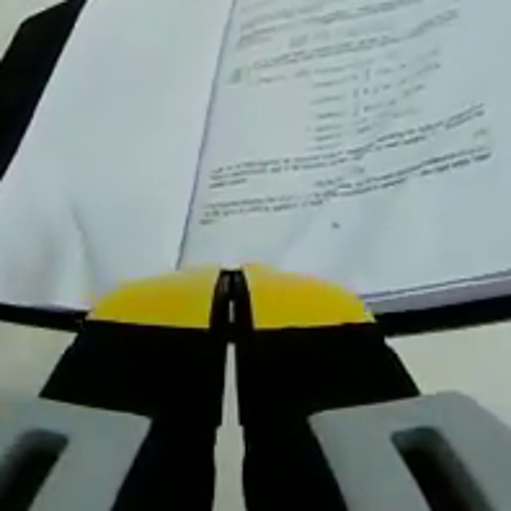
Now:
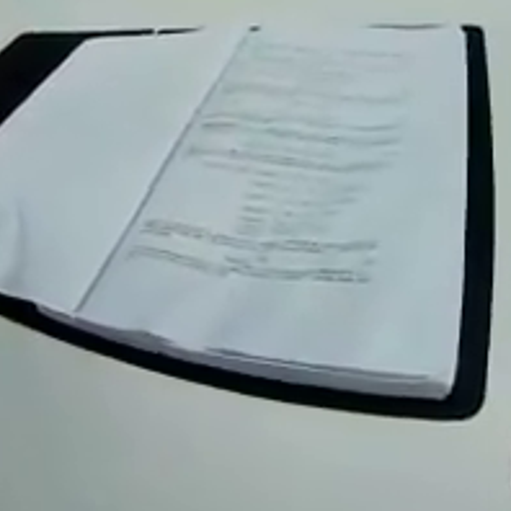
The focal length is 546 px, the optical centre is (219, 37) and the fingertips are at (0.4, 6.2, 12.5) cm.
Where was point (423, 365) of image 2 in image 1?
out of view
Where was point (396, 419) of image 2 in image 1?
out of view
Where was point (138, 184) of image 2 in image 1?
[190, 135]
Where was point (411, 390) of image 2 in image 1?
out of view
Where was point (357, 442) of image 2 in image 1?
out of view
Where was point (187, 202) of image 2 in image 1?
[250, 135]
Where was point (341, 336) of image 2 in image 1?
[483, 233]
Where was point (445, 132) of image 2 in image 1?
out of view
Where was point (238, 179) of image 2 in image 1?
[299, 87]
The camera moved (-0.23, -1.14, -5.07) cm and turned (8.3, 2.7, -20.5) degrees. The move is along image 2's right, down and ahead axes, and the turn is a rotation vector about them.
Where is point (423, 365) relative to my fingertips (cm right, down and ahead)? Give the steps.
In image 1: out of view, so can't triangulate
Depth by eye: about 18.4 cm
Right of the camera: about 8.4 cm
Down from the camera: about 13.5 cm
Offset = (right, down, depth) - fingertips = (8.4, 13.5, 18.4) - (0.4, 6.2, 12.5) = (8.0, 7.3, 5.9) cm
Would the fingertips close on that exact spot? no
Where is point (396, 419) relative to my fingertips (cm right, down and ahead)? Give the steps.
In image 1: out of view, so can't triangulate
Depth by eye: about 17.5 cm
Right of the camera: about 7.3 cm
Down from the camera: about 15.6 cm
Offset = (right, down, depth) - fingertips = (7.3, 15.6, 17.5) - (0.4, 6.2, 12.5) = (6.9, 9.4, 5.0) cm
Would the fingertips close on that exact spot? no
